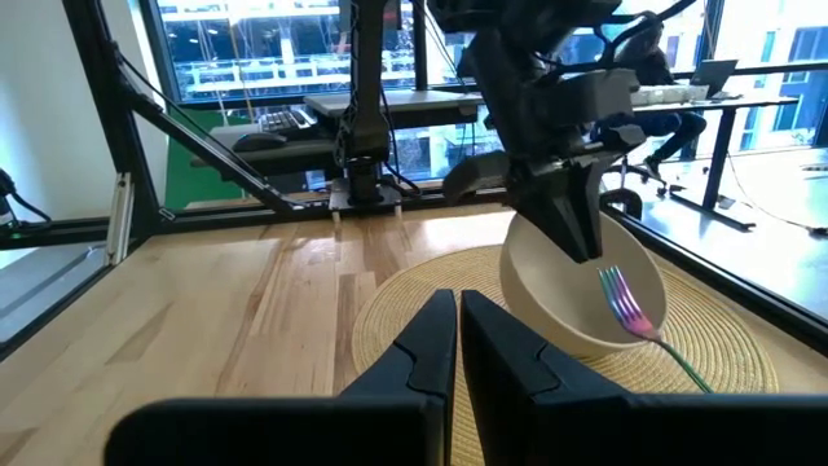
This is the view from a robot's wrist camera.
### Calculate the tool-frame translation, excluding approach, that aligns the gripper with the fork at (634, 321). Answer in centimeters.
right 15.6 and down 12.3

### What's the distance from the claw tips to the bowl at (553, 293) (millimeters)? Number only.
311

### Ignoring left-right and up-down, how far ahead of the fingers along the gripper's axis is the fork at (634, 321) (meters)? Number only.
0.186

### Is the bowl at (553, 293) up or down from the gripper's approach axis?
down

